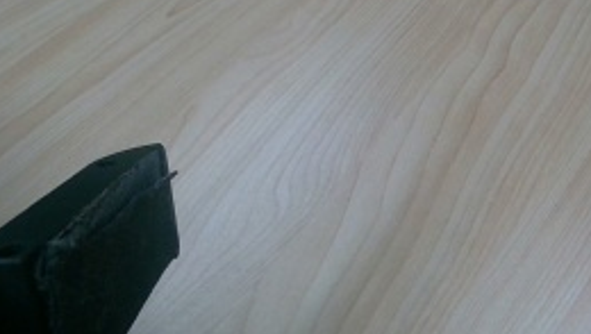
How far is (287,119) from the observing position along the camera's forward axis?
0.282 meters

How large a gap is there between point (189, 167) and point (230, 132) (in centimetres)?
2.9

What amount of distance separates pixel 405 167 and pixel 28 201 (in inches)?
7.58

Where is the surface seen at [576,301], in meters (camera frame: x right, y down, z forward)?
(0.135, 0.065, 0.221)

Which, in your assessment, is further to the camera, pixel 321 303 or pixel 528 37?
pixel 528 37

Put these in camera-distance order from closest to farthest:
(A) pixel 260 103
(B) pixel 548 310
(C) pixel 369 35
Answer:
(B) pixel 548 310 → (A) pixel 260 103 → (C) pixel 369 35

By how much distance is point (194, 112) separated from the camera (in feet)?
0.945

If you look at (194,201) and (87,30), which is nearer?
(194,201)

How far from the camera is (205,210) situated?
0.847 feet

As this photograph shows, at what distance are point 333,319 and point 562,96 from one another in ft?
0.623

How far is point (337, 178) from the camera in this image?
0.262 metres

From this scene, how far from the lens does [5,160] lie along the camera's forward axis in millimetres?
280

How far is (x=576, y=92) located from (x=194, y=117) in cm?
22.7

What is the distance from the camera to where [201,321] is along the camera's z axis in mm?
231

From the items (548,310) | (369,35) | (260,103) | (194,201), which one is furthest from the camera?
(369,35)

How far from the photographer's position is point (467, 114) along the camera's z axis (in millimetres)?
277

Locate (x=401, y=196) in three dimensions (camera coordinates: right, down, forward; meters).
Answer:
(0.056, 0.016, 0.254)

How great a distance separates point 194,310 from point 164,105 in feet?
0.389

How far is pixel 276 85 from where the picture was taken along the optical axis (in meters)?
0.294

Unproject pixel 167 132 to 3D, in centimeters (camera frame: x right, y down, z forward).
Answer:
(-6.9, -1.9, 28.2)

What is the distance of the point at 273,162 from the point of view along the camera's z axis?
0.269 meters

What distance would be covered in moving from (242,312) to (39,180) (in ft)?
0.419

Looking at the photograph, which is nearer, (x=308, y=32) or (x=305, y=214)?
(x=305, y=214)
